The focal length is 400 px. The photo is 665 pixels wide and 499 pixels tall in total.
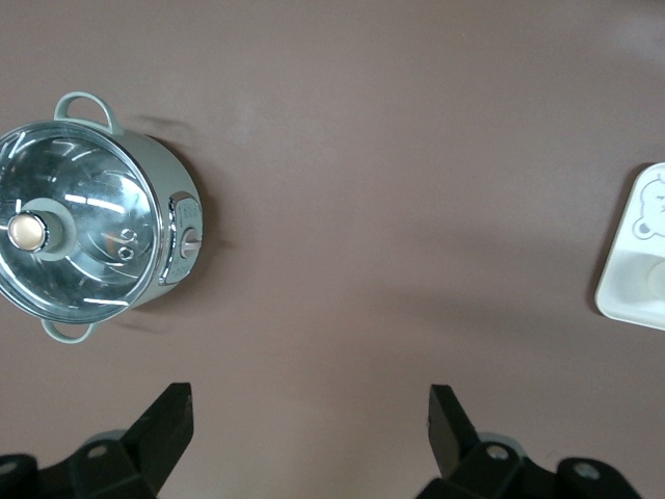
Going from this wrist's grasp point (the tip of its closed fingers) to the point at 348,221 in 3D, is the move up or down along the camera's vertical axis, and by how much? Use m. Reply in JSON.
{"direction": "up", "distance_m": 0.108}

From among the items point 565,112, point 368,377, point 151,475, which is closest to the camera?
point 151,475

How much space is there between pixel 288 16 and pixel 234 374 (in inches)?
20.78

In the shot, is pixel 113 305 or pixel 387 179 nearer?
pixel 113 305

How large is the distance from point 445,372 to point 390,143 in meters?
0.347

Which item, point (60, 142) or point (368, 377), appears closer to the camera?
point (60, 142)

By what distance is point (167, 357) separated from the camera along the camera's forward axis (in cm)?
63.6

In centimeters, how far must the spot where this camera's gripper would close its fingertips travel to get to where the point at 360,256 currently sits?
42.9

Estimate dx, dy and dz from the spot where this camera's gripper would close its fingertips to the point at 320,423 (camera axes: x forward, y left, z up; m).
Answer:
(0.471, 0.014, -0.206)

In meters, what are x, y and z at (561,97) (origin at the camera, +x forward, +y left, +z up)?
(0.532, -0.301, 0.209)

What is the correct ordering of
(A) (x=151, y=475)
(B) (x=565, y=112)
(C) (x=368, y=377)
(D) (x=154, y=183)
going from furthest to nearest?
(C) (x=368, y=377), (B) (x=565, y=112), (D) (x=154, y=183), (A) (x=151, y=475)

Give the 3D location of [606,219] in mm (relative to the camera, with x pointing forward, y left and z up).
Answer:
(554, -375, 47)

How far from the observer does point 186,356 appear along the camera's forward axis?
2.077 ft

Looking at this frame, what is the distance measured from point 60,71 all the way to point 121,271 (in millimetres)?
308

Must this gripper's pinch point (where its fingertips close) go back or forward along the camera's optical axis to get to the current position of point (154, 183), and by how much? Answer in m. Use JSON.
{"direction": "forward", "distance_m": 0.304}

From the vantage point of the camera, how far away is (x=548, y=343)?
0.588m

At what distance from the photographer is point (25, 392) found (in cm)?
66.5

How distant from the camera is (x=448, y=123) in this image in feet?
1.796

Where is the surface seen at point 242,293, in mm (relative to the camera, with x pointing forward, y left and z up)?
(609, 141, -60)

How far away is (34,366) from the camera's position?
2.151 feet

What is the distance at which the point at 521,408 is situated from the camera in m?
0.608

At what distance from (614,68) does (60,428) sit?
998 mm

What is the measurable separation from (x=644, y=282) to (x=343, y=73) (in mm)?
512

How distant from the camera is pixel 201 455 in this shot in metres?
0.661

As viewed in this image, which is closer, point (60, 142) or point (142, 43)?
point (60, 142)

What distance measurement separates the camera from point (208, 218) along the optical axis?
594 mm

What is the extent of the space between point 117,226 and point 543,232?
0.579m
